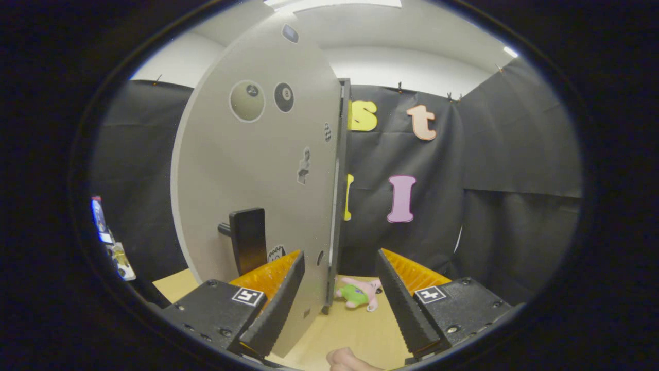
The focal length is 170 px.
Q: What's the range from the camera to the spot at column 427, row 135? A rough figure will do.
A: I'd say 77 cm.
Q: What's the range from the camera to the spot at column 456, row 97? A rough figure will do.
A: I'd say 66 cm.
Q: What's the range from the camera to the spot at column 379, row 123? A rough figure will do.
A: I'd say 84 cm.
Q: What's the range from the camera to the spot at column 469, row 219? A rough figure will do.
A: I'd say 64 cm.
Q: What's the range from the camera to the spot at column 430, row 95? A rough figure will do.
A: I'd say 74 cm.
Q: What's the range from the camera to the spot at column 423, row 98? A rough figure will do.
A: I'd say 76 cm.
